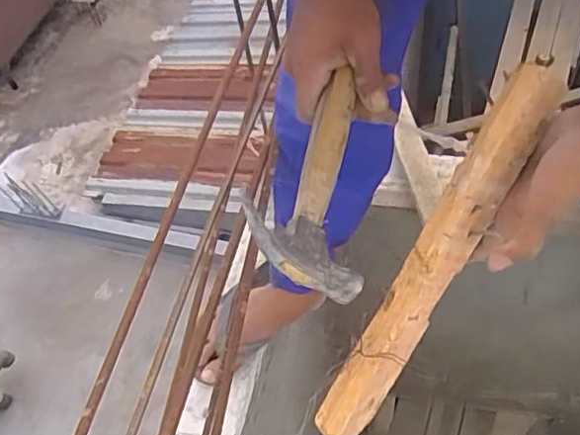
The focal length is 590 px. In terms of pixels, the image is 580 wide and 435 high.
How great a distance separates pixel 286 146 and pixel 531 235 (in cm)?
36.2

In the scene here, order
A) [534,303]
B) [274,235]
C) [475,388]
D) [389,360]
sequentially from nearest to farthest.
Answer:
[274,235] → [389,360] → [534,303] → [475,388]

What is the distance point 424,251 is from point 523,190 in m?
0.09

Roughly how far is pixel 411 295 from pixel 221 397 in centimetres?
29.9

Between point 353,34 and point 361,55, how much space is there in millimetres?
18

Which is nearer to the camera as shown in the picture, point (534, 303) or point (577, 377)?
point (534, 303)

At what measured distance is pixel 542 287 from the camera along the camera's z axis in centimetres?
124.3

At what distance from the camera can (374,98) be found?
478mm

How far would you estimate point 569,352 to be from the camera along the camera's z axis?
150.7cm

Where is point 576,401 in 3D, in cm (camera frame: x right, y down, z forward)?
(86.4, 55.5, 175.0)

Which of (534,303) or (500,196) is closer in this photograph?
(500,196)

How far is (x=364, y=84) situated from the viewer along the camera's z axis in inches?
18.87

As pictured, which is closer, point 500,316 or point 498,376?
point 500,316

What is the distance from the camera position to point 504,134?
1.432 feet

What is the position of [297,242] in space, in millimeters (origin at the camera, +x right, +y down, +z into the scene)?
(6, 17, 395)

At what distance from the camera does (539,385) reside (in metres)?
1.69

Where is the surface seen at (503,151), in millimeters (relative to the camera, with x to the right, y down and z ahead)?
(162, -50, 440)

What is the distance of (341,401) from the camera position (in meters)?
0.52

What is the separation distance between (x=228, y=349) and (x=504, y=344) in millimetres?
1051

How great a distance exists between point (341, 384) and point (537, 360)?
1.23m

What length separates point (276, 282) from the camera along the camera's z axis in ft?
2.94

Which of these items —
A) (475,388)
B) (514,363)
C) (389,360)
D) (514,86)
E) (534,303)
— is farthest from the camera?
(475,388)

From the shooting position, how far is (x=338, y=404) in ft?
1.71
